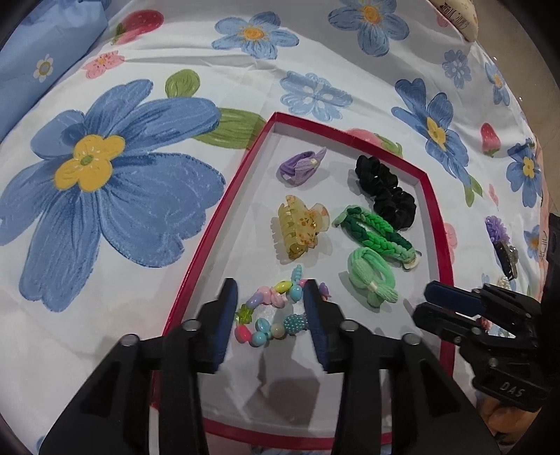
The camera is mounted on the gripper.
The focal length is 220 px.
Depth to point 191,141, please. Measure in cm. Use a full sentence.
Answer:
Relative to the camera, point 191,141 sits at a depth of 17.9 cm.
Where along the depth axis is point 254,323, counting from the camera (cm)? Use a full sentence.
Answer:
Looking through the camera, point 254,323 is about 12.7 cm away.
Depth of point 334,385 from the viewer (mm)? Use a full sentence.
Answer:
The distance from the camera to point 334,385 is 114 mm.
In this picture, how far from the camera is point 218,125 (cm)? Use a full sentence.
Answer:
Point 218,125 sits 19.9 cm from the camera.
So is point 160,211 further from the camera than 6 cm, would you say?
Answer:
Yes
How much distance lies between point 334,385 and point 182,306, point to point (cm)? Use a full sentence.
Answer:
Going straight from point 334,385 to point 182,306 covers 11.1 cm.
